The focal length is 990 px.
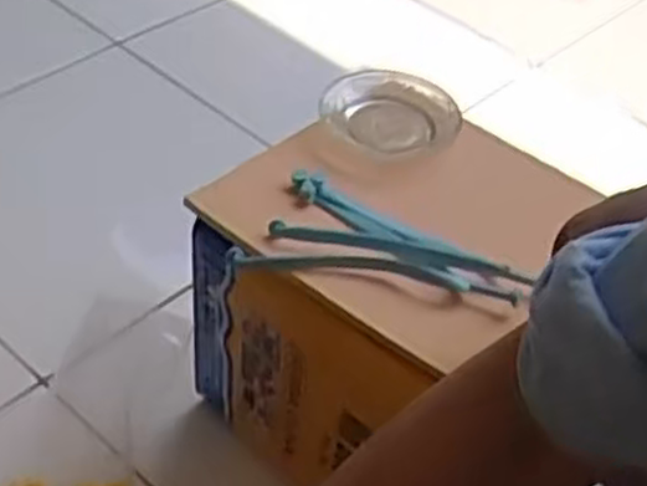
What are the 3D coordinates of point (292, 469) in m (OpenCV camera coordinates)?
(-0.024, 0.177, 0.777)

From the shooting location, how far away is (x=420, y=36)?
148.7cm

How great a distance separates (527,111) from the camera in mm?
1298

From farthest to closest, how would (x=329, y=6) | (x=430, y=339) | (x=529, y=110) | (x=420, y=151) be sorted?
(x=329, y=6), (x=529, y=110), (x=420, y=151), (x=430, y=339)

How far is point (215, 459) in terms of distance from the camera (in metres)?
0.85

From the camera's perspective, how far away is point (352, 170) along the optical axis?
73.2 cm

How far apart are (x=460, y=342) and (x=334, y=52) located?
2.857 feet

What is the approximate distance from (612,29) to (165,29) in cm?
61.2

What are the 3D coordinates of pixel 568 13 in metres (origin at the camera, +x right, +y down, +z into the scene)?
(0.340, -0.320, 1.376)

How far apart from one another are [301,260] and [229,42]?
0.73 m

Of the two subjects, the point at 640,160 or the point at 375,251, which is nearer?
the point at 375,251

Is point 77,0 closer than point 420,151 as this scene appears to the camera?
No

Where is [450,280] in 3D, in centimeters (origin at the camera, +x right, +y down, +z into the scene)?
(8.5, 2.5, 66.8)

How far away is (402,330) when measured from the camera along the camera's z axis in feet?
2.15

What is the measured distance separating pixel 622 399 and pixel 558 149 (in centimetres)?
106.3

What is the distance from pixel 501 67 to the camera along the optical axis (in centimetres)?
153.2

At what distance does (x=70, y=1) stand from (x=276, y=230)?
770 mm

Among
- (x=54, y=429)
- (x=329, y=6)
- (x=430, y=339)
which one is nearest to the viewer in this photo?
(x=430, y=339)

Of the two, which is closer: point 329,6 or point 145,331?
point 145,331

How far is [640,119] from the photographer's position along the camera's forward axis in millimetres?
1370

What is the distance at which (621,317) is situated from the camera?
0.30 meters

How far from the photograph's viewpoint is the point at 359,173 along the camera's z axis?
0.73 metres

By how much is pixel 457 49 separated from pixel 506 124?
273mm
